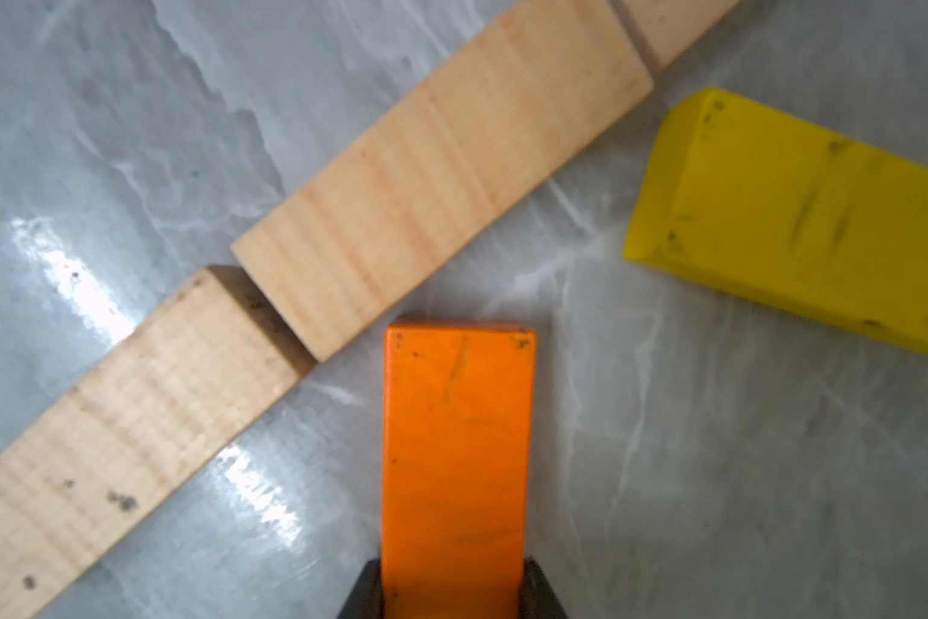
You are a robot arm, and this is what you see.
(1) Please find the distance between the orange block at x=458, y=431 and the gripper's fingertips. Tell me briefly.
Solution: From the fingertips, the distance to the orange block at x=458, y=431 comes to 0.040 m.
